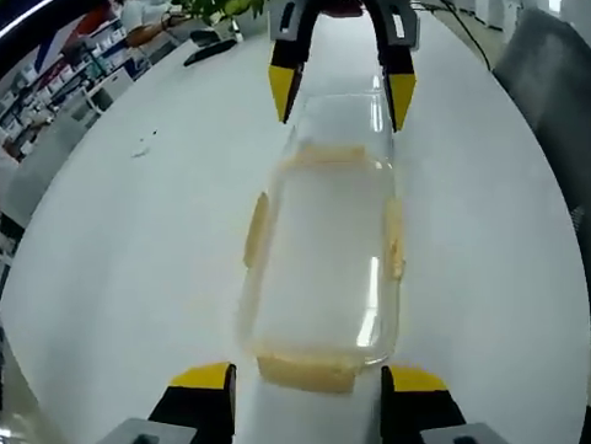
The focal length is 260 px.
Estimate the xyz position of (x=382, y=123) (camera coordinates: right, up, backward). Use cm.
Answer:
(9.4, 11.0, -26.2)

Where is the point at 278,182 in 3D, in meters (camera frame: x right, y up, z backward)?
(-0.017, 0.038, -0.247)

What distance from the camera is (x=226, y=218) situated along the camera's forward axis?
0.240m

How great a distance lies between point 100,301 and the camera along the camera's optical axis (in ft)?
0.754

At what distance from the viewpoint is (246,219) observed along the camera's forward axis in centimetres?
23.2

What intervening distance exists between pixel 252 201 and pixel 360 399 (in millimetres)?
189

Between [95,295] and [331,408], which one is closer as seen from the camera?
[331,408]

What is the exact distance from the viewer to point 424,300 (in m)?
0.155

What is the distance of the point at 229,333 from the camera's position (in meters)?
0.177

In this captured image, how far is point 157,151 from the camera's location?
0.362m

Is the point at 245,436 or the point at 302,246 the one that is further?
the point at 302,246

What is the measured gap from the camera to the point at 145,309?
0.208 metres

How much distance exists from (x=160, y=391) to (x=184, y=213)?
178 millimetres

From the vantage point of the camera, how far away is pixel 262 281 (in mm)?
195

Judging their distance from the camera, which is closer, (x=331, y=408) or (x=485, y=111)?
(x=331, y=408)

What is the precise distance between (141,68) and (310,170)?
520.3 centimetres

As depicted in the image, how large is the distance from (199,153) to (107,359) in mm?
270
